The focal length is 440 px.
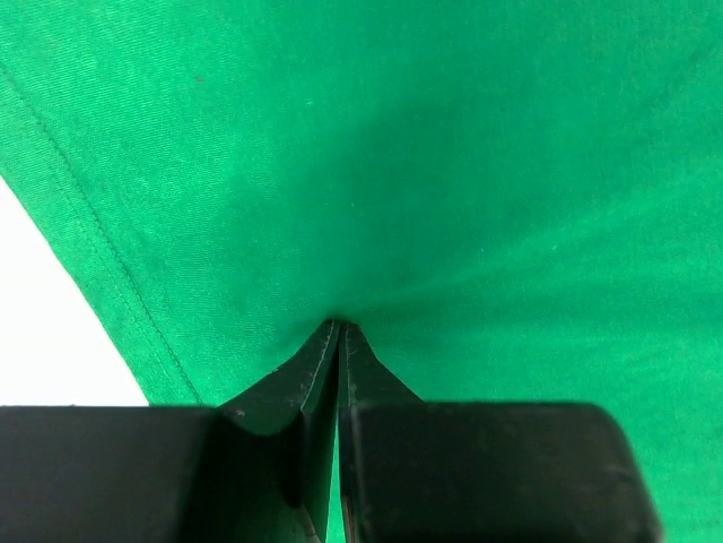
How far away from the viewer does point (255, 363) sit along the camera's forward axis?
6.14 inches

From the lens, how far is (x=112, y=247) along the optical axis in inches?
5.64

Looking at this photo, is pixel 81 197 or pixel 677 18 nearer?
pixel 677 18

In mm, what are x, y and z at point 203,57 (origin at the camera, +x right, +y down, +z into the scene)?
(-42, -60, 119)

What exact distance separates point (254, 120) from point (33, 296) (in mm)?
103

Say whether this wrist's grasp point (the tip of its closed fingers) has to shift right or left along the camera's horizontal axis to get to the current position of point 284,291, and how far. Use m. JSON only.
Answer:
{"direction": "left", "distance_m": 0.018}

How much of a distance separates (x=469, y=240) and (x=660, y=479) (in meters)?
0.119

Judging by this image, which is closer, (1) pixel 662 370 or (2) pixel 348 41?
(2) pixel 348 41

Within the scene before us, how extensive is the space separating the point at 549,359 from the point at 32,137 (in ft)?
0.581

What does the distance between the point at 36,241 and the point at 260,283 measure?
75mm

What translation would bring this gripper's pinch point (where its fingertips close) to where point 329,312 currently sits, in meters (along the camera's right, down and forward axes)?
(-0.004, -0.006, -0.003)

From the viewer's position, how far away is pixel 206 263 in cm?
14.3

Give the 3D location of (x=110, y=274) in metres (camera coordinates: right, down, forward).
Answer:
(-0.083, -0.001, 0.147)

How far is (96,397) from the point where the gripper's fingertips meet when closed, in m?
0.102

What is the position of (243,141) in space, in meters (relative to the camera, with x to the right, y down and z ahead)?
(-0.033, -0.039, 0.127)

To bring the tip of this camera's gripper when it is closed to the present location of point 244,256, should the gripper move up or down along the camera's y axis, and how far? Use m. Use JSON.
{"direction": "up", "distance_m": 0.024}

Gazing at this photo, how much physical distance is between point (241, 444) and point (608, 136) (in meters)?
0.124

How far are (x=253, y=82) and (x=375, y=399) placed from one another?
3.59 inches

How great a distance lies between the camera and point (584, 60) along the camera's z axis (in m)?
0.111

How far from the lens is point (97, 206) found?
0.455ft

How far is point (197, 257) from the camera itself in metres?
0.142

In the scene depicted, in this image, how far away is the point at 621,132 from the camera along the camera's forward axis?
0.117m

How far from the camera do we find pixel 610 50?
0.110 metres

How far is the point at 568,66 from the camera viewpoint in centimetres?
11.2

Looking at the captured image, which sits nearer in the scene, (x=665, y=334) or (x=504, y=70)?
(x=504, y=70)
